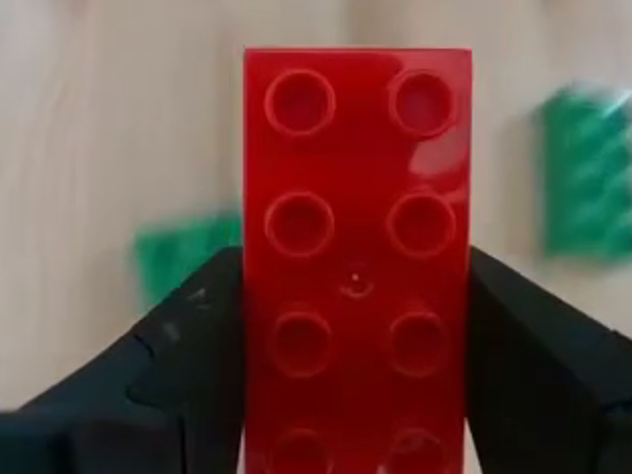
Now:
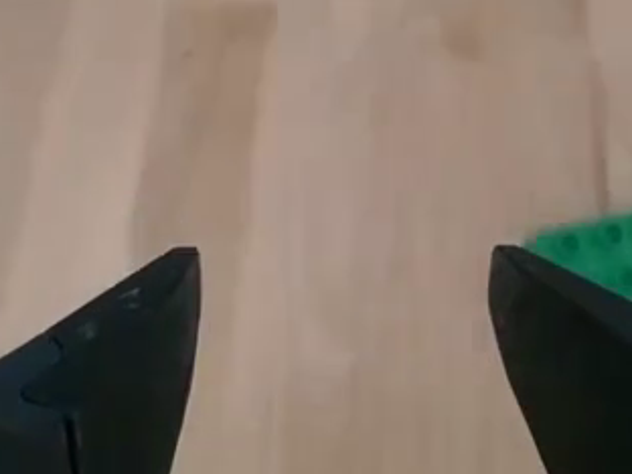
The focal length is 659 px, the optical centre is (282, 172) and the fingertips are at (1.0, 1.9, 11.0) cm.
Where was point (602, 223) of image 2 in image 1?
[219, 221]
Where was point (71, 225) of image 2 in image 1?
out of view
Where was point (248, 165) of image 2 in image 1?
out of view
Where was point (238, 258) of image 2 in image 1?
out of view
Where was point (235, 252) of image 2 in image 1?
out of view
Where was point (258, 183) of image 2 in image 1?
out of view
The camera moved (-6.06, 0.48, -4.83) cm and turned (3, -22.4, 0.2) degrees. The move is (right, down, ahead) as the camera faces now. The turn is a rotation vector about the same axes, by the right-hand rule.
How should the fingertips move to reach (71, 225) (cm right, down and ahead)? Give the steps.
Match in image 1: out of view, so can't triangulate
Estimated depth ≈ 26.8 cm
Right of the camera = (x - centre x) · depth / focal length = (71 - 282) · 26.8 / 659 = -8.6 cm
Down from the camera = (y - centre y) · depth / focal length = (225 - 172) · 26.8 / 659 = 2.2 cm
From the fingertips = (right, down, depth) - fingertips = (-8.6, 2.2, 26.8) - (1.0, 1.9, 11.0) = (-9.6, 0.3, 15.8) cm
Between the fingers? no
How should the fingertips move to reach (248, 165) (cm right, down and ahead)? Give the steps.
Match in image 1: out of view, so can't triangulate
Estimated depth ≈ 27.2 cm
Right of the camera = (x - centre x) · depth / focal length = (248 - 282) · 27.2 / 659 = -1.4 cm
Down from the camera = (y - centre y) · depth / focal length = (165 - 172) · 27.2 / 659 = -0.3 cm
From the fingertips = (right, down, depth) - fingertips = (-1.4, -0.3, 27.2) - (1.0, 1.9, 11.0) = (-2.4, -2.2, 16.2) cm
Between the fingers? no
